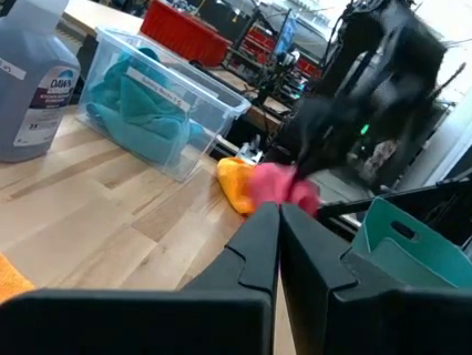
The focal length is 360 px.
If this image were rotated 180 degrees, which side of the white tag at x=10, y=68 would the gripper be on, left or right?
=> left
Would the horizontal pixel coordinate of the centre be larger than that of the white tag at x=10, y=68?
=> yes
